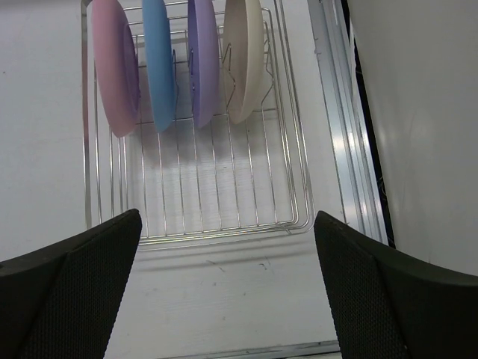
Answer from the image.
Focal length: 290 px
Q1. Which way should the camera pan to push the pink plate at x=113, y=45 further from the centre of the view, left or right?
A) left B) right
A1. B) right

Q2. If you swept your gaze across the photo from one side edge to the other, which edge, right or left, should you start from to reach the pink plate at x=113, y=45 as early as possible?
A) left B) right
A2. A) left

